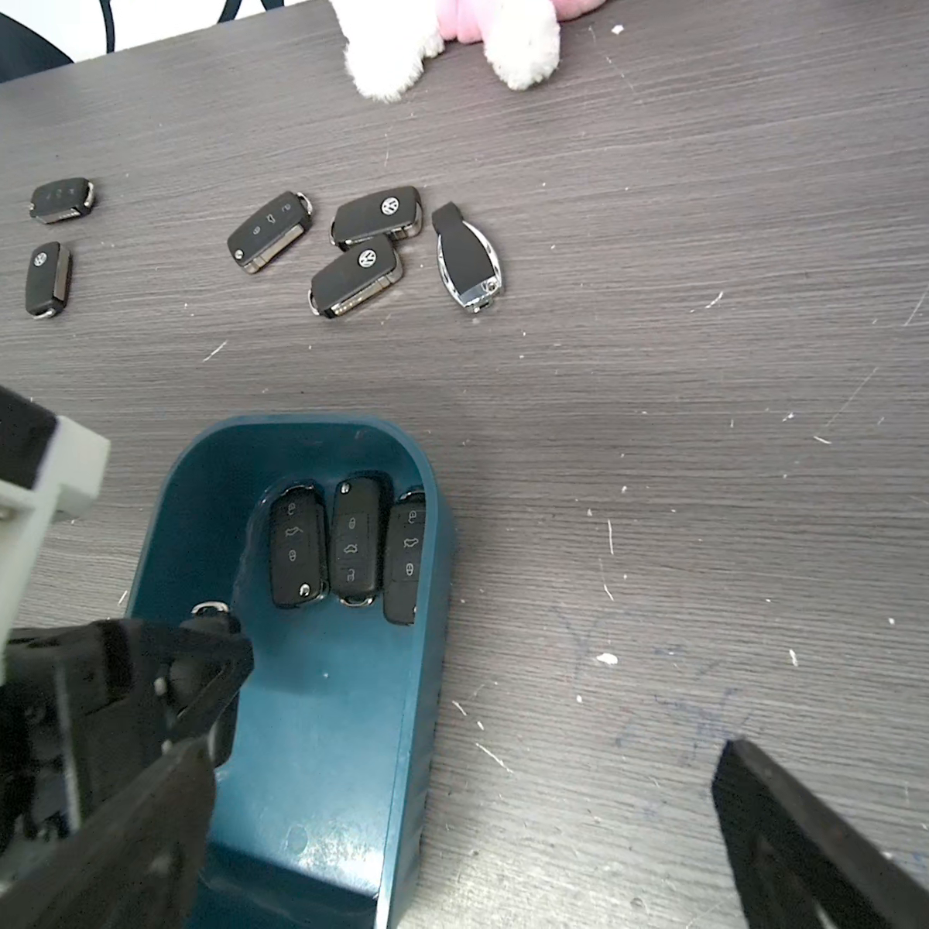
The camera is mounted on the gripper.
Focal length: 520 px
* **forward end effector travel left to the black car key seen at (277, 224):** 360 mm
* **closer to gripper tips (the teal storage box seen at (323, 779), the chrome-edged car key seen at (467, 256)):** the teal storage box
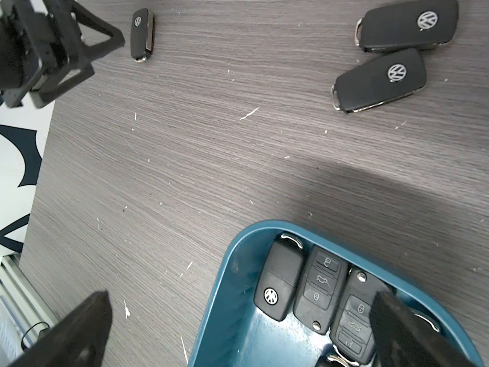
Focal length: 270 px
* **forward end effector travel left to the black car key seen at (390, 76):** 148 mm
